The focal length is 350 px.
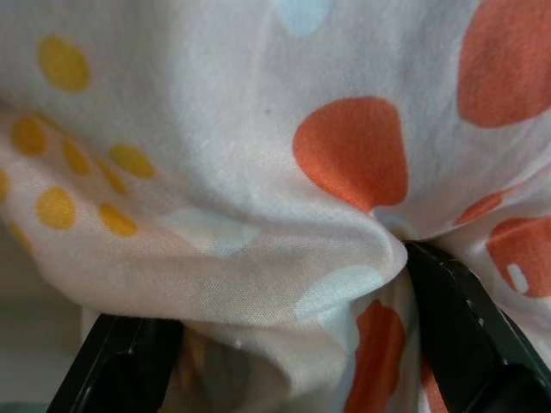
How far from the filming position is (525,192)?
2.75 inches

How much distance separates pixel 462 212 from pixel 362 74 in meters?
0.041

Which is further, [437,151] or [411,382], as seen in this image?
[411,382]

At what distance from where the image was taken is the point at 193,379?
83 millimetres

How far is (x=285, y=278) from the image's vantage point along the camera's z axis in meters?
0.067

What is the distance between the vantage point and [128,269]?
0.213 feet

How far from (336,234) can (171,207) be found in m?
0.031

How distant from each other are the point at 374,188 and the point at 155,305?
4.7cm

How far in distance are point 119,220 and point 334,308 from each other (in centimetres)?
4.7

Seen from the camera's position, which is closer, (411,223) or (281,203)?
(281,203)

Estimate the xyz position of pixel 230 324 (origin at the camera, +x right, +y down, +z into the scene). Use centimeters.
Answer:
(-0.9, 2.3, 6.9)

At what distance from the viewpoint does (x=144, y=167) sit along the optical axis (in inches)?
2.26

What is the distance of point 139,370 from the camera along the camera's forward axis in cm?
6.7

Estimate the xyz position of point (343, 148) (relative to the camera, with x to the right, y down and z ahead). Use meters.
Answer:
(0.011, -0.010, 0.062)

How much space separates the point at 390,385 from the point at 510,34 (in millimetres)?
78

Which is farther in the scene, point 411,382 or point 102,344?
point 411,382

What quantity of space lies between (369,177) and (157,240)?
0.042m

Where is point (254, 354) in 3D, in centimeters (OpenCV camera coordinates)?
(-0.5, 3.0, 7.2)

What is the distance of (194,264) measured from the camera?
0.218ft

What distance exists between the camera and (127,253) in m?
0.065

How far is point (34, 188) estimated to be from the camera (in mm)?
63
